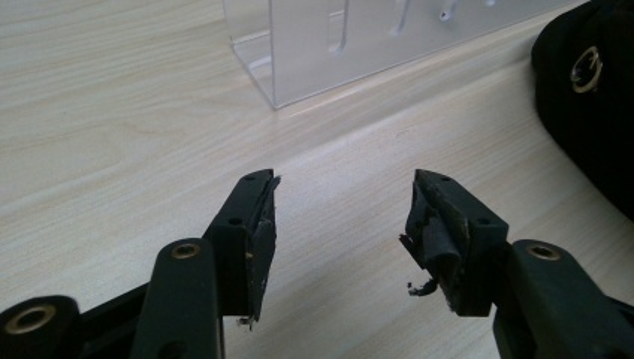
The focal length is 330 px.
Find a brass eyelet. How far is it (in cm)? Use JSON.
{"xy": [588, 63], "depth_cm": 18.6}
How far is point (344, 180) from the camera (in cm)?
17.0
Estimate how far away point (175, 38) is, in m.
0.220
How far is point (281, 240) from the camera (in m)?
0.150
